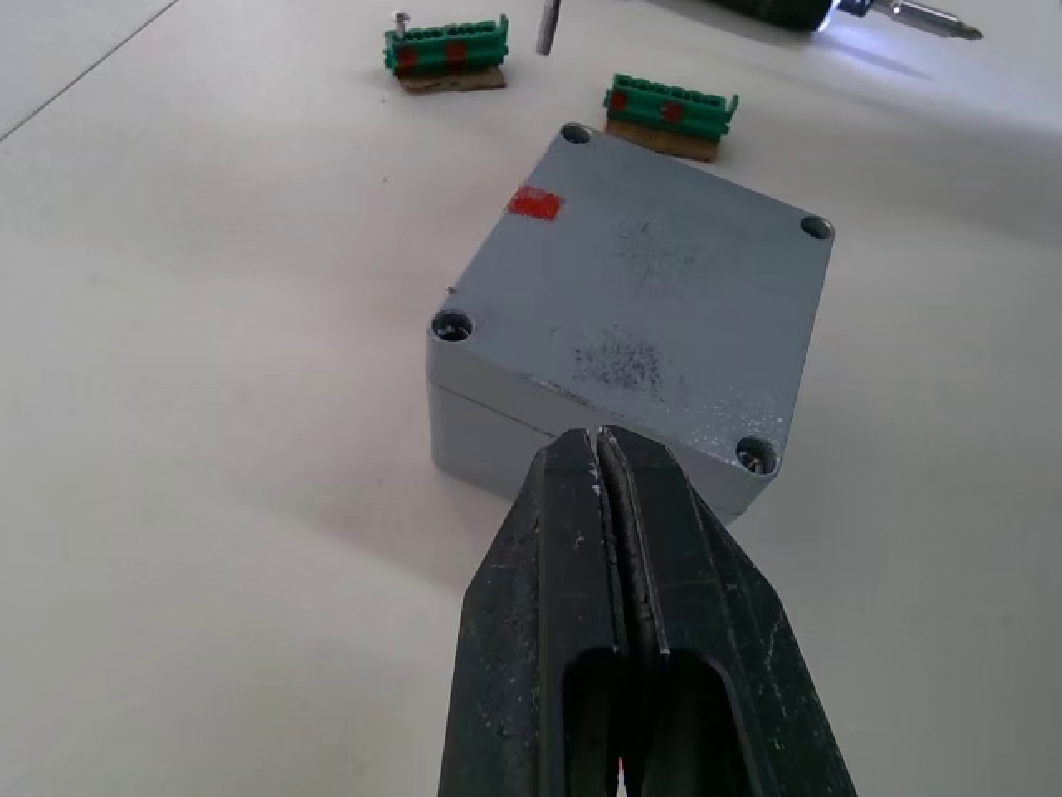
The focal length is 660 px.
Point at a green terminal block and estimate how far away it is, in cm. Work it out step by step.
Position in the image: (636, 100)
Opposite edges: (606, 97), (729, 119)
Apparent size = sqrt((729 - 606)^2 + (119 - 97)^2) = 125 px
Physical size: about 4.4 cm
Depth = focal length * physical size / apparent size = 660 * 4.4 / 125 = 23.2 cm
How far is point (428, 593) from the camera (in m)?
0.142
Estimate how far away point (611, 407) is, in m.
0.116
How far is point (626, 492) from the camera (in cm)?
7.6
